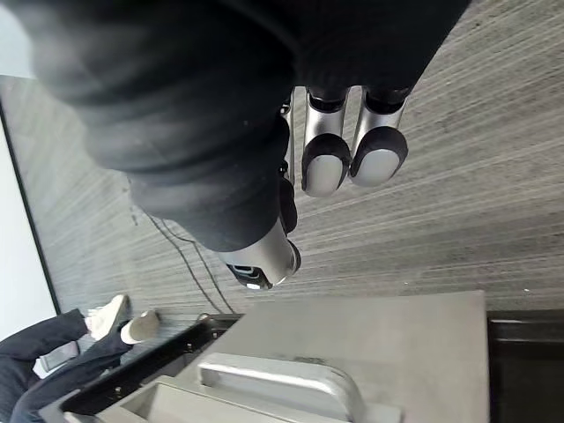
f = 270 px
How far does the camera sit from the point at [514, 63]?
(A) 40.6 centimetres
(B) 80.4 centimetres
A
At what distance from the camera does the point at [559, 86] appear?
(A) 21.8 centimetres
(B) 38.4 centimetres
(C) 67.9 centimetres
B
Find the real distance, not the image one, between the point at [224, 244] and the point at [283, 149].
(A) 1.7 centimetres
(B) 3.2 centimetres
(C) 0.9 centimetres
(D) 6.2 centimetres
B
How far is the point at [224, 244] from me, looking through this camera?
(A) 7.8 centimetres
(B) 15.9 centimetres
A
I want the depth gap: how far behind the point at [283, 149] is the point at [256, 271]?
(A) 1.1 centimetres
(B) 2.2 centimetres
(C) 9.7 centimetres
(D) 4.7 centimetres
B
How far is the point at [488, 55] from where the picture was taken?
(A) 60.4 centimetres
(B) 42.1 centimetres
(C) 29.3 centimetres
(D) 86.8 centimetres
B
